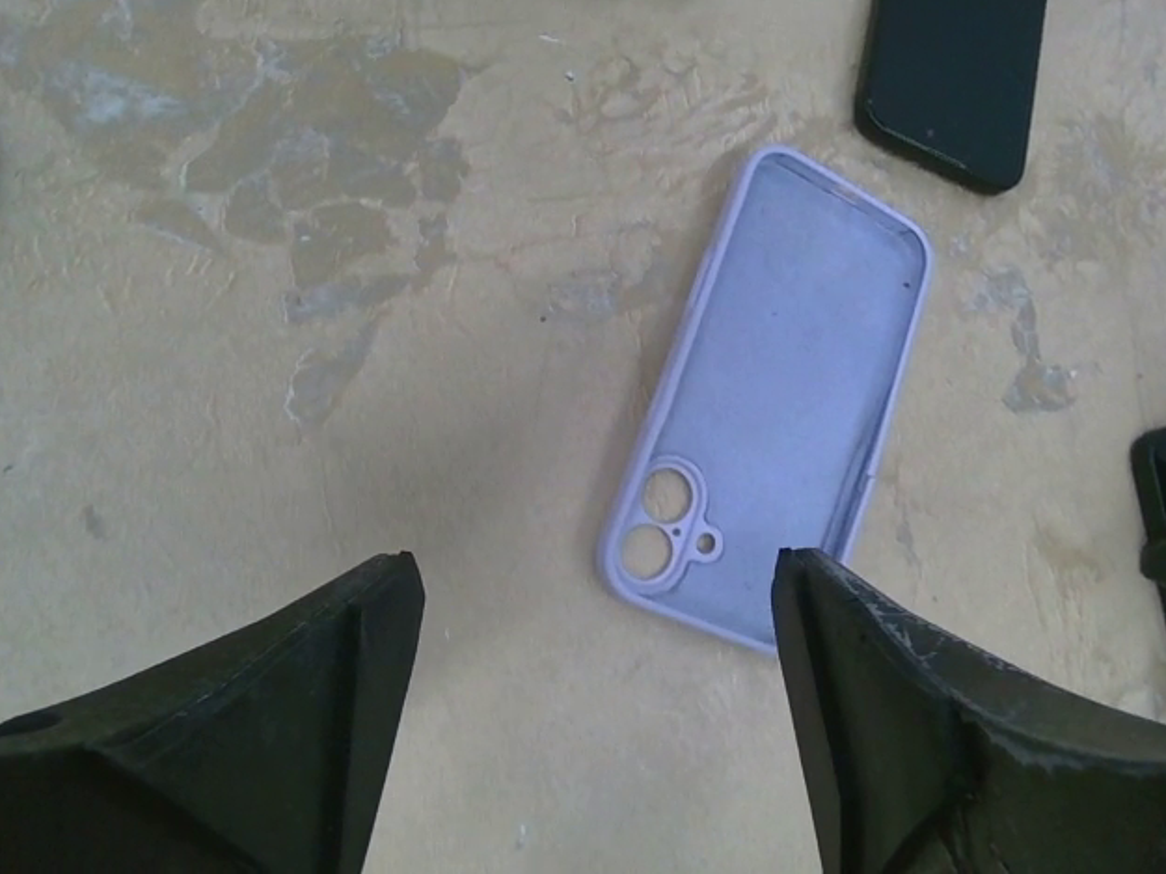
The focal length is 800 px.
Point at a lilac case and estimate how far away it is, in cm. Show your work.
Position in the image: (764, 431)
Edges: (695, 627), (856, 188)
Size in the image = sqrt((856 - 695)^2 + (627 - 188)^2) = 468 px
Actual size ≈ 15.2 cm
Depth = focal length * actual size / size in the image = 800 * 15.2 / 468 = 26.0 cm
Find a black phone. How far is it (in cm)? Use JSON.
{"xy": [945, 99], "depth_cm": 28.3}
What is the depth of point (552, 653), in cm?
22.5
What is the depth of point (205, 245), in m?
0.208
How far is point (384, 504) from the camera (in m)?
0.215
